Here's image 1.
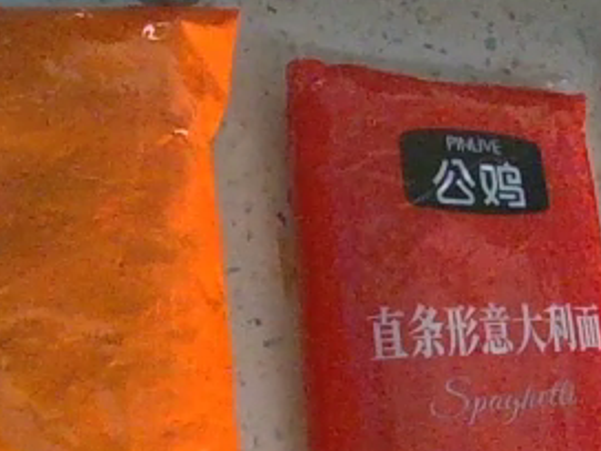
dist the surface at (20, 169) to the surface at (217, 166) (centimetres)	7.1
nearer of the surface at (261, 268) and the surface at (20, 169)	surface at (20, 169)
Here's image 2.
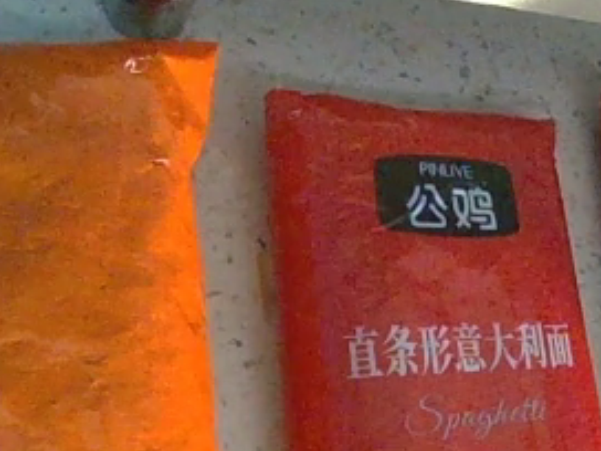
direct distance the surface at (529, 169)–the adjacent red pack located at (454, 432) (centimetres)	7.7
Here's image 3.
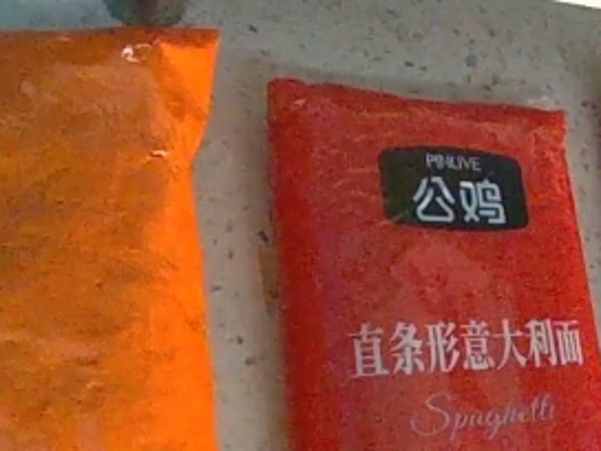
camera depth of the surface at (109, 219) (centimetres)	16.1
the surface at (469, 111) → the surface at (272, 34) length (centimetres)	5.9
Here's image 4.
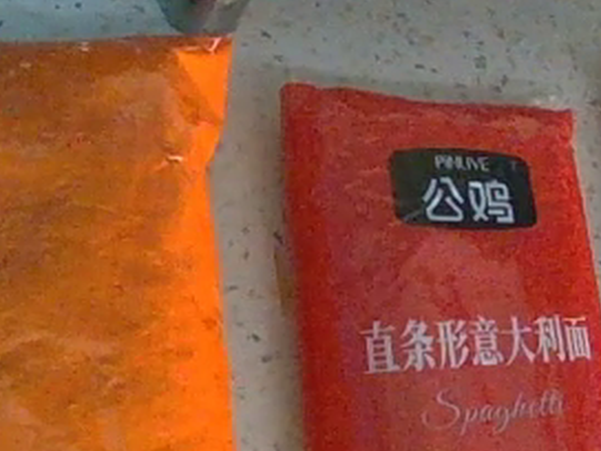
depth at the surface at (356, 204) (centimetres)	20.6
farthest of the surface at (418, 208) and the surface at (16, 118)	surface at (418, 208)
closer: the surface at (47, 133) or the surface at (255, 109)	surface at (47, 133)
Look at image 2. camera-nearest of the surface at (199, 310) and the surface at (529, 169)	surface at (199, 310)
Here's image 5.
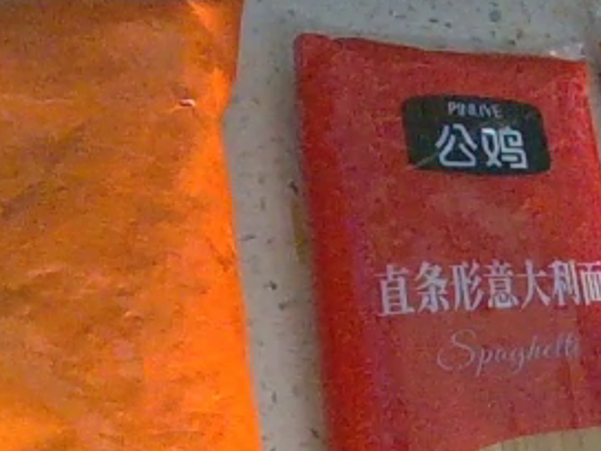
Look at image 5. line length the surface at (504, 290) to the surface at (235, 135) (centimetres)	8.0
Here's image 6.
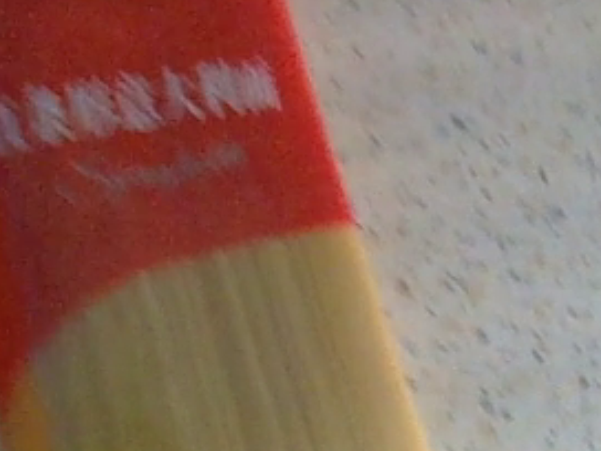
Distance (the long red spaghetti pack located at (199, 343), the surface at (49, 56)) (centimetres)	6.8
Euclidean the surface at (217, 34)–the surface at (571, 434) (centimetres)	13.6
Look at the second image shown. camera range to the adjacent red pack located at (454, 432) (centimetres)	19.5
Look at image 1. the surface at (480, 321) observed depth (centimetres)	19.5
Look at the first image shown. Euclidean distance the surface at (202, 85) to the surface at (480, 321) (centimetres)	8.1
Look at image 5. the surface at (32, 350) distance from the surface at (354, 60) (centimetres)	10.8
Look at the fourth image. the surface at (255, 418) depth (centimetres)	20.7
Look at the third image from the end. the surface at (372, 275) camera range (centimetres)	20.1
